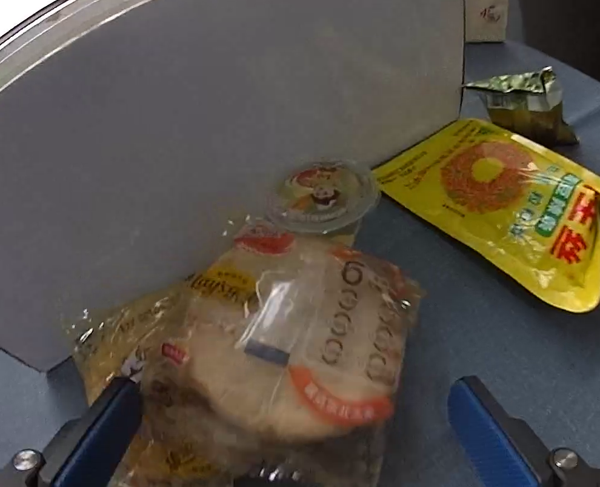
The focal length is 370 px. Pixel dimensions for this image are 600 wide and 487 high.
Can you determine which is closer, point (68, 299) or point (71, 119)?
point (71, 119)

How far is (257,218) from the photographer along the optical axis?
0.563ft

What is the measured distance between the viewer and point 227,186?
15.1 centimetres

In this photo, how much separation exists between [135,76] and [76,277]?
0.084 m

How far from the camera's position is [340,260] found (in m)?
0.130

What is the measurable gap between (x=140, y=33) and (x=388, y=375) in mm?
132

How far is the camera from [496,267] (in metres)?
0.144

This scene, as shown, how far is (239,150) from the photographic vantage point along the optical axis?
144 millimetres

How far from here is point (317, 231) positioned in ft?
0.461

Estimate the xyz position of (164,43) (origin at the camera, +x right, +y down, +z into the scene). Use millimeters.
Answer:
(-43, -65, 102)

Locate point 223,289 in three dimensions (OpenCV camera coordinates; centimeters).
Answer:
(-2.4, 1.5, 11.6)

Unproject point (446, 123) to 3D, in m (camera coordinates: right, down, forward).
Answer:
(0.088, -0.074, 0.207)

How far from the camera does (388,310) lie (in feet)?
0.400

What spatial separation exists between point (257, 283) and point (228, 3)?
0.312 ft

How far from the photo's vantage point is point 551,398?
0.106 metres

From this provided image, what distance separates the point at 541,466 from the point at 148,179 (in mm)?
149

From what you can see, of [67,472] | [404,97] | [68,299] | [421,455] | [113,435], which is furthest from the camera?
[404,97]

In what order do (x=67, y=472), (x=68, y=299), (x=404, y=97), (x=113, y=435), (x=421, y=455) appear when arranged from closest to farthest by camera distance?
(x=67, y=472), (x=113, y=435), (x=421, y=455), (x=68, y=299), (x=404, y=97)

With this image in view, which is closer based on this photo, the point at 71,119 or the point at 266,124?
the point at 71,119

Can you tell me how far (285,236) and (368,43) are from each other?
3.60 inches

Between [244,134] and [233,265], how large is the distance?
53 millimetres

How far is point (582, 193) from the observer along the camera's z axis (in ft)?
0.408

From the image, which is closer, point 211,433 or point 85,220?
point 211,433
